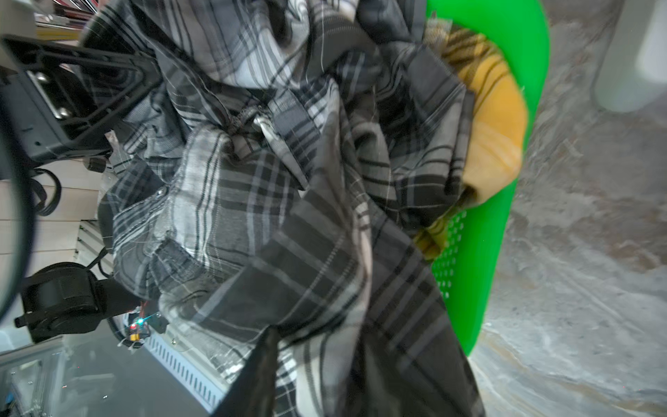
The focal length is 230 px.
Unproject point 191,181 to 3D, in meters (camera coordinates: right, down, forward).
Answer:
(-0.083, -0.015, 0.151)

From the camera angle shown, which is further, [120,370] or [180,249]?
[120,370]

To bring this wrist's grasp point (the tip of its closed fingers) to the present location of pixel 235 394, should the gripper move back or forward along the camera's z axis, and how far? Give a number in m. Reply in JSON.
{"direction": "back", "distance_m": 0.034}

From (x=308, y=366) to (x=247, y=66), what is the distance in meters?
0.167

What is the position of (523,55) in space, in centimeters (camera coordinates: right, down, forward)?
(11.8, -8.1, 13.4)

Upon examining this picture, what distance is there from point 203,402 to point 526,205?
49.6cm

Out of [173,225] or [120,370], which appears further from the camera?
[120,370]

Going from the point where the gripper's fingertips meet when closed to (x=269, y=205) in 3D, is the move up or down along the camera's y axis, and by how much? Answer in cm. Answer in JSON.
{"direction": "up", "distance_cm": 5.1}

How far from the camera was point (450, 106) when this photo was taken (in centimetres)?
13.1

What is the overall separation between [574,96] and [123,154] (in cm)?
40.5

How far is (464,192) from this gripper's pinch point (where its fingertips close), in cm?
10.6

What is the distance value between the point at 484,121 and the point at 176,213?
0.623ft

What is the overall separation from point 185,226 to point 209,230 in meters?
0.019

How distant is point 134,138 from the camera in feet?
0.675

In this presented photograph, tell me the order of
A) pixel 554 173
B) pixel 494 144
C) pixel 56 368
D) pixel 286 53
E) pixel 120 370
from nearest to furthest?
1. pixel 494 144
2. pixel 286 53
3. pixel 554 173
4. pixel 120 370
5. pixel 56 368

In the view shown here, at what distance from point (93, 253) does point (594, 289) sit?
2.757 ft

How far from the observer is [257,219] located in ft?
0.459

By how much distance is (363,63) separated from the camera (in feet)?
0.458

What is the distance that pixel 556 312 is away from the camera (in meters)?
0.195

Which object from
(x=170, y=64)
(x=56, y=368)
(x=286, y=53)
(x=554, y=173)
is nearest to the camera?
(x=286, y=53)

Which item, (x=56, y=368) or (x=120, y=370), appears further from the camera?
(x=56, y=368)

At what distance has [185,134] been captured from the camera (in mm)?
201

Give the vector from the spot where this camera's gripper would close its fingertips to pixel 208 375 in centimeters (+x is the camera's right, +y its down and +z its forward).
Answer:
(-17.6, 20.0, 27.4)

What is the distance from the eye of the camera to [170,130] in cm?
19.3

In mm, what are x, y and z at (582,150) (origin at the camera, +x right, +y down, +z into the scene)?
(217, -43, 192)

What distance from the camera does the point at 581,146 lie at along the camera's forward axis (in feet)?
0.632

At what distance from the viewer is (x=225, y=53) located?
164 millimetres
